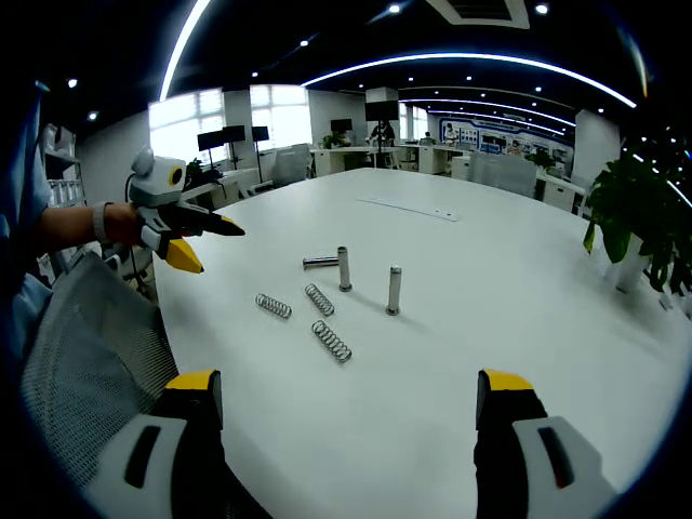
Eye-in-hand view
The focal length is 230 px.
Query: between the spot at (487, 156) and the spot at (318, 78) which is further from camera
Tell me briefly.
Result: I'd go with the spot at (318, 78).
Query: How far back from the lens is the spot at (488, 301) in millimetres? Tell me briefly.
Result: Its depth is about 260 millimetres.
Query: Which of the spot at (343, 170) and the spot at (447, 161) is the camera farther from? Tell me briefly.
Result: That's the spot at (447, 161).
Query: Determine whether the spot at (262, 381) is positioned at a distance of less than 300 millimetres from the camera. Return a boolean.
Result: true
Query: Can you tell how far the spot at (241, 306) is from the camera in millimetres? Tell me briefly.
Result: Somewhere near 280 millimetres.
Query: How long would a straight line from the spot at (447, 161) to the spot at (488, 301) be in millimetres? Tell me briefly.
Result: About 5693 millimetres, straight-line.
